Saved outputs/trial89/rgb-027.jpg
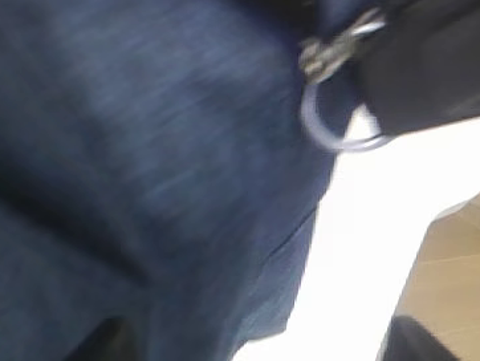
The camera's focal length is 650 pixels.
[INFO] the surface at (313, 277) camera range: 34.3 cm
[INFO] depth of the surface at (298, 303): 33.2 cm
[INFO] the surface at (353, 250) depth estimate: 36.1 cm
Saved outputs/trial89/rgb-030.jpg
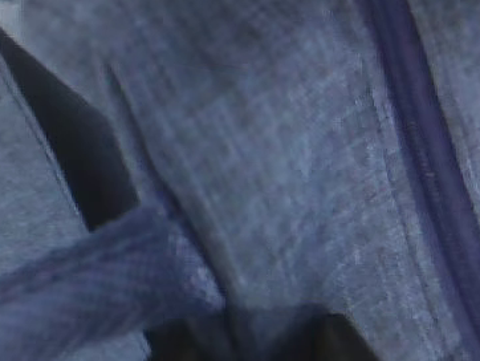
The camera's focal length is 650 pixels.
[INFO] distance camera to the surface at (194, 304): 10.2 cm
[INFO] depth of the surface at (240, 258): 10.2 cm
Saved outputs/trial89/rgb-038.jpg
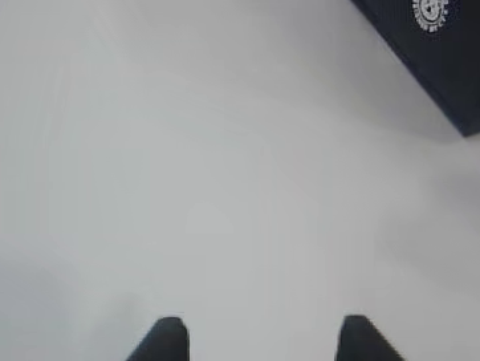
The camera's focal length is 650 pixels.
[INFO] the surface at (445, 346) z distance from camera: 35.3 cm
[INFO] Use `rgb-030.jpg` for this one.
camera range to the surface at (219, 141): 10.1 cm
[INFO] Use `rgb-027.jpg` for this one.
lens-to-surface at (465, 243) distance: 129.9 cm
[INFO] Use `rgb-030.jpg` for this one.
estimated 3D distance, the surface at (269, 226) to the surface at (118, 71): 3.4 cm
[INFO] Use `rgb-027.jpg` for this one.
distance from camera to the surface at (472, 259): 128.1 cm
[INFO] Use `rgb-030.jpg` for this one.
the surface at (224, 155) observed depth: 10.2 cm
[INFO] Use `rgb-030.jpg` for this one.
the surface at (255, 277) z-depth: 10.3 cm
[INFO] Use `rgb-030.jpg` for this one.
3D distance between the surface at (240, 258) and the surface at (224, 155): 1.6 cm
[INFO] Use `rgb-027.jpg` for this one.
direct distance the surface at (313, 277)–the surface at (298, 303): 1.8 cm
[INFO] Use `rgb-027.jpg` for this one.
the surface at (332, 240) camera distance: 36.0 cm
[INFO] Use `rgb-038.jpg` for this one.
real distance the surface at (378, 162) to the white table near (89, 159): 20.1 cm
